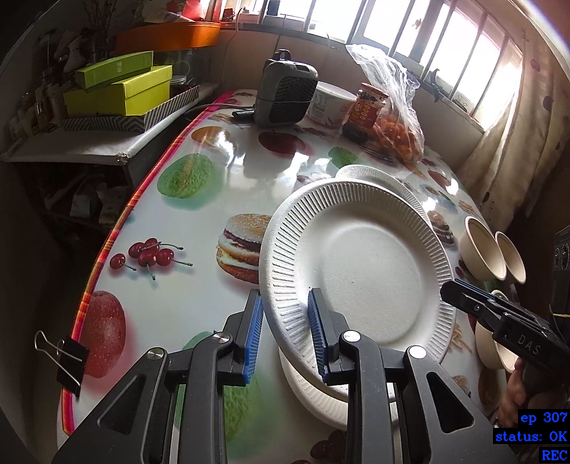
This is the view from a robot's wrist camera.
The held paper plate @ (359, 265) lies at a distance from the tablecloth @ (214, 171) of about 21 cm.
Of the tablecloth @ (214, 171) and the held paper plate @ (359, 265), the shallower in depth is the held paper plate.
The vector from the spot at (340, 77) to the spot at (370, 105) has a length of 29 cm.
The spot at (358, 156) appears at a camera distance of 39 cm.
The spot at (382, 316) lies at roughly 14 cm from the camera.
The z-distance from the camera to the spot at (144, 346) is 13 cm.
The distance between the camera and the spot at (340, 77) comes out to 53 cm.
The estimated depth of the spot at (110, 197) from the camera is 45 cm.
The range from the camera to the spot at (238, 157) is 29 cm.
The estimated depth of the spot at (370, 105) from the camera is 37 cm.
